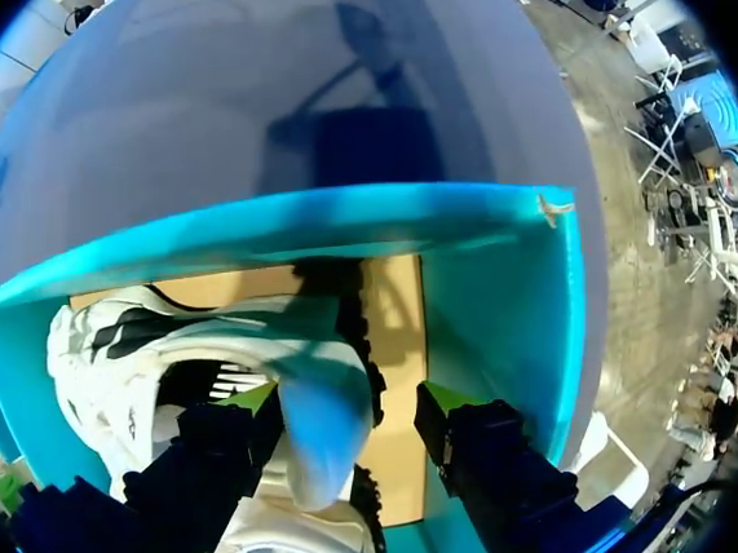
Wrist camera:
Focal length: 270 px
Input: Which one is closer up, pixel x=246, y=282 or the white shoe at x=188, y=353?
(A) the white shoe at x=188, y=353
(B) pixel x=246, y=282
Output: (A) the white shoe at x=188, y=353
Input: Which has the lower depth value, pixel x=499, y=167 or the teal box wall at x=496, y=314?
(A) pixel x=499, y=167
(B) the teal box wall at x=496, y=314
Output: (B) the teal box wall at x=496, y=314
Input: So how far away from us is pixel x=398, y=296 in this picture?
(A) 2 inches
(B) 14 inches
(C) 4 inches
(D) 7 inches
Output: (D) 7 inches
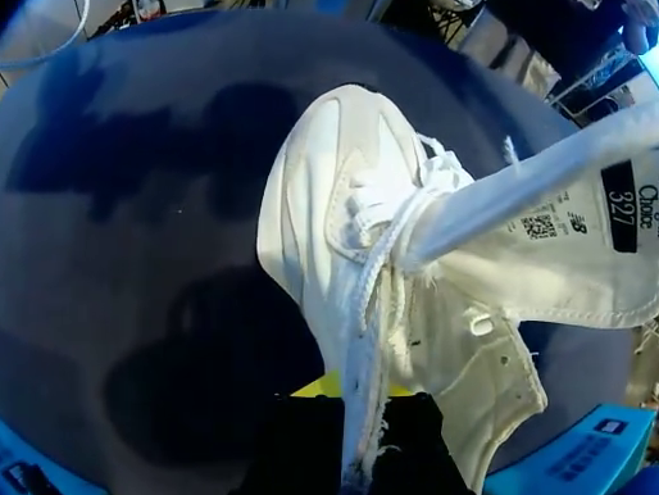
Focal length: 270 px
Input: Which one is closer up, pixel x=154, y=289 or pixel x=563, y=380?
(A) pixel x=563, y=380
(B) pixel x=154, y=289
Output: (B) pixel x=154, y=289
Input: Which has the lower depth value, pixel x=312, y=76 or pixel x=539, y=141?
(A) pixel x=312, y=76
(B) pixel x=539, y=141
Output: (A) pixel x=312, y=76
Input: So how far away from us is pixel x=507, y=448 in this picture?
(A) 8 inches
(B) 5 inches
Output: (A) 8 inches
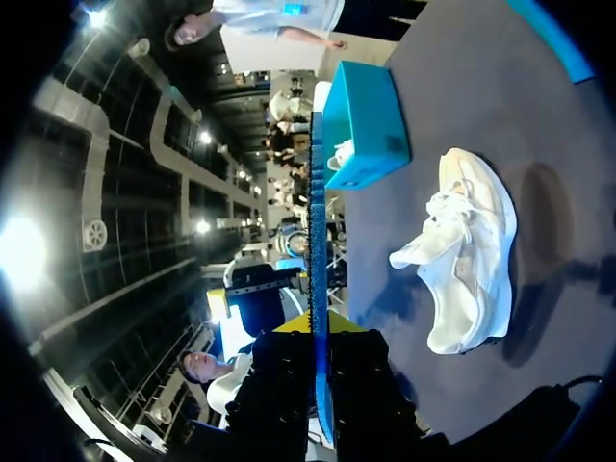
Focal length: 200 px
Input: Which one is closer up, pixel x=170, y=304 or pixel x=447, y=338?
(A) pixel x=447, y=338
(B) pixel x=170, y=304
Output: (A) pixel x=447, y=338
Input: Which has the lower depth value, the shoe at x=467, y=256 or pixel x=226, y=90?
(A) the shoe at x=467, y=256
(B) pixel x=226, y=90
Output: (A) the shoe at x=467, y=256
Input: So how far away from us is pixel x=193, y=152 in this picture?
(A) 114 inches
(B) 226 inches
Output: (B) 226 inches
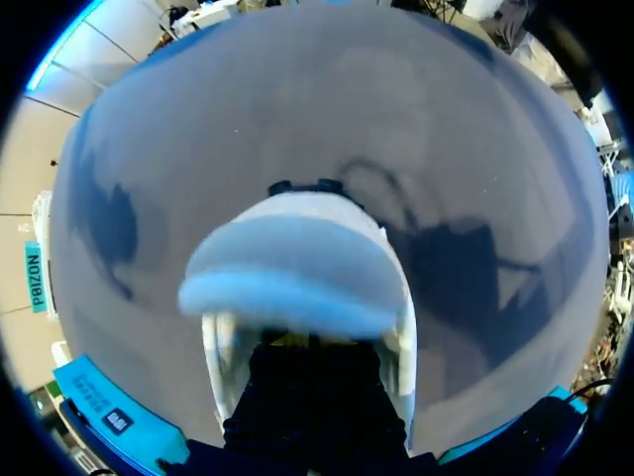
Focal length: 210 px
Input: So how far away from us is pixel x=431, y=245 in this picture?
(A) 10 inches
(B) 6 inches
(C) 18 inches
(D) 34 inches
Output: (B) 6 inches
